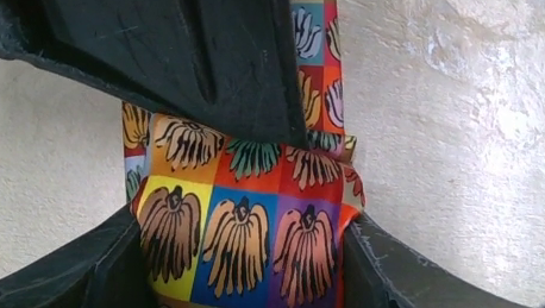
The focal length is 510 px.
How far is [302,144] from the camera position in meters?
0.122

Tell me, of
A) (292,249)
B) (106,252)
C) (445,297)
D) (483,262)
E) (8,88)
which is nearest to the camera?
(445,297)

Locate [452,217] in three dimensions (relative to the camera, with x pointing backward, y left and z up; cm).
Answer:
(-16.2, -5.6, -1.9)

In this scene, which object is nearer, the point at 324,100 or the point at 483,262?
the point at 324,100

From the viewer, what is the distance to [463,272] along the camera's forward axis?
0.159 meters

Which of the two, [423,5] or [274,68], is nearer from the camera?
[274,68]

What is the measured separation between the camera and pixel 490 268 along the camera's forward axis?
0.520 feet

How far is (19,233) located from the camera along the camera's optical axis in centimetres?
17.1

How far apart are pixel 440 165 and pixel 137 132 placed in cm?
9.5

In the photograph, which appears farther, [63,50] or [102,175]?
[102,175]

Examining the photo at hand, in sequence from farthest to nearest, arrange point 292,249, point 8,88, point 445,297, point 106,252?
1. point 8,88
2. point 292,249
3. point 106,252
4. point 445,297

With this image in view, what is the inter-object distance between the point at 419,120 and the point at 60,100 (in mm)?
123

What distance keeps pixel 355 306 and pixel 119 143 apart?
10.9cm

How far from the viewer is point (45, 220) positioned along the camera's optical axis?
0.171 metres

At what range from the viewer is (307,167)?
4.84 inches

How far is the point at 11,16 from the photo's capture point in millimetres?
99

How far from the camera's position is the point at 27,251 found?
17.0 centimetres

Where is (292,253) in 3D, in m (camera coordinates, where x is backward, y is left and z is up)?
(-0.117, -0.004, -0.022)

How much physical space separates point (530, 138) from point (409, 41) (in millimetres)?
50

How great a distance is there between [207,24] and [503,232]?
11.4cm

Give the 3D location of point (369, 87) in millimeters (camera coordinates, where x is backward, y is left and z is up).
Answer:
(-171, -32, 22)

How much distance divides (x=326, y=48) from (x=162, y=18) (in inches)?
2.07

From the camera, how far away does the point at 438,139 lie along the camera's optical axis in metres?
0.166
